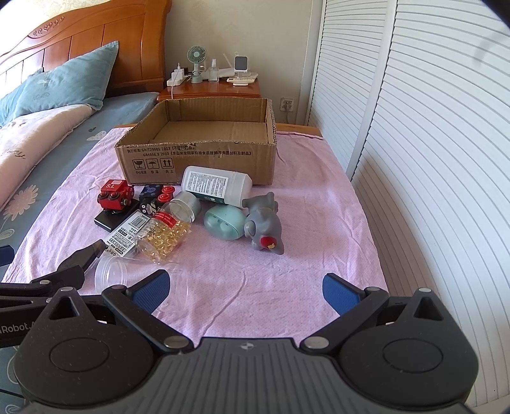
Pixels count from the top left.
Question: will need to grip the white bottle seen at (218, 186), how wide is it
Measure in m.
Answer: About 0.041 meters, judging by the image.

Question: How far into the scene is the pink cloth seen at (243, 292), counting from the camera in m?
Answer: 0.249 meters.

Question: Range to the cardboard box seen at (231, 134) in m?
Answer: The cardboard box seen at (231, 134) sits about 0.478 meters away.

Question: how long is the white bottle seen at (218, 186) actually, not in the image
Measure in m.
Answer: My estimate is 0.089 meters.

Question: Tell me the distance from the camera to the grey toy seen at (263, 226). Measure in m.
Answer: I'd say 0.255 meters.

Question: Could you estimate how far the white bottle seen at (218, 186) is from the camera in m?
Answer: Its depth is about 0.293 meters.

